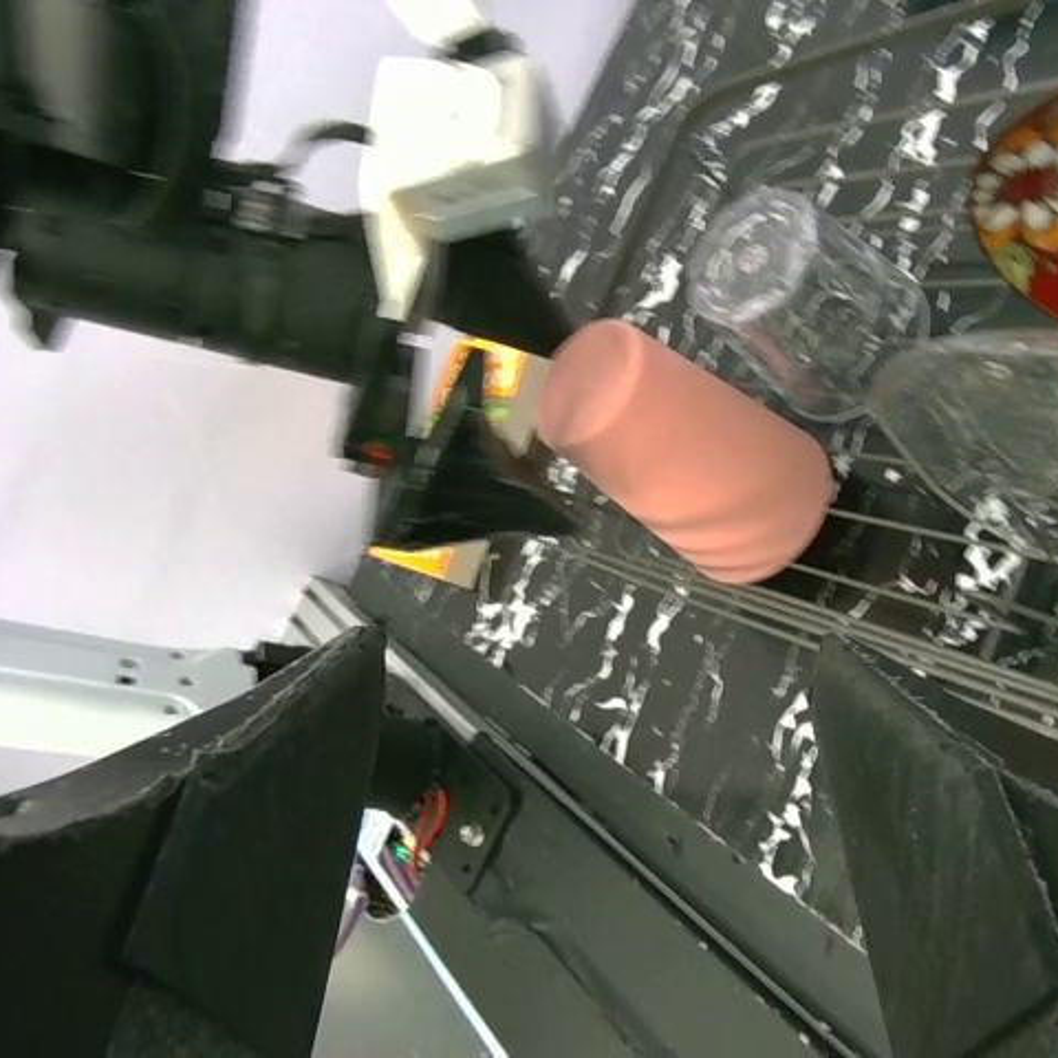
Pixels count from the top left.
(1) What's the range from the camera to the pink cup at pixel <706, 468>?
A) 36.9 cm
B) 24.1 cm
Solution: A) 36.9 cm
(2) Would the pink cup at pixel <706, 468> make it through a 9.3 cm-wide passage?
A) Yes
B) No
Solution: A) Yes
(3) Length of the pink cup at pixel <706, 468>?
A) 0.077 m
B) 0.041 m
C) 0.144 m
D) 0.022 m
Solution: C) 0.144 m
